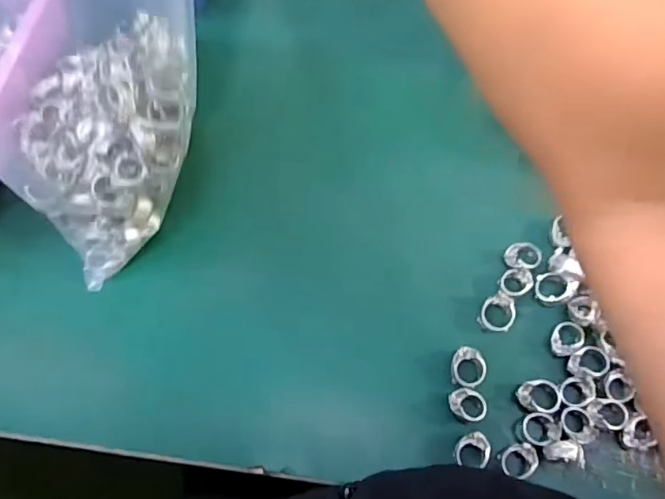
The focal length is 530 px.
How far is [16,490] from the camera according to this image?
3.459ft

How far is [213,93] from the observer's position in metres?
0.535

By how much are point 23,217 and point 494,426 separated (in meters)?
0.448

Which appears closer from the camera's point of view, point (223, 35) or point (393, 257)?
point (393, 257)

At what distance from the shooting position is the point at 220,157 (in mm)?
506

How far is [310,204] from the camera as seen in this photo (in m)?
0.502

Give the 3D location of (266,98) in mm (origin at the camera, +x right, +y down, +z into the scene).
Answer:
(-65, -148, 545)

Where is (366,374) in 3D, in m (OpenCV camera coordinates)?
(0.032, 0.115, 0.474)

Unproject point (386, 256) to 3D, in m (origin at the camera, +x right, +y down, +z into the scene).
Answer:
(0.049, 0.008, 0.481)

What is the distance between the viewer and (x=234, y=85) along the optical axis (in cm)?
54.6

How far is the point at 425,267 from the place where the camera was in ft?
1.531

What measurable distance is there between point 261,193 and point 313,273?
8.9 cm

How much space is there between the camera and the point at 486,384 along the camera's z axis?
0.418m

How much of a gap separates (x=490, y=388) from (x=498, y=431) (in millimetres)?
34

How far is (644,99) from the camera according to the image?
0.153 meters

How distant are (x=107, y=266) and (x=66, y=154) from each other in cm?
9.5

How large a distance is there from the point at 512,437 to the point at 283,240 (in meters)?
0.260

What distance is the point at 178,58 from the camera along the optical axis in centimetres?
40.0

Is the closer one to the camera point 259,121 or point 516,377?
point 516,377

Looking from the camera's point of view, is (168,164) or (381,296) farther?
(381,296)

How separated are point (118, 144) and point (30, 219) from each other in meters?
0.151

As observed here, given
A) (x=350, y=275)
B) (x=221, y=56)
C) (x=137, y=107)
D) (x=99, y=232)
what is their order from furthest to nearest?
1. (x=221, y=56)
2. (x=350, y=275)
3. (x=99, y=232)
4. (x=137, y=107)

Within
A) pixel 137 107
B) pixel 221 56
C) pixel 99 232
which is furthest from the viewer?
pixel 221 56
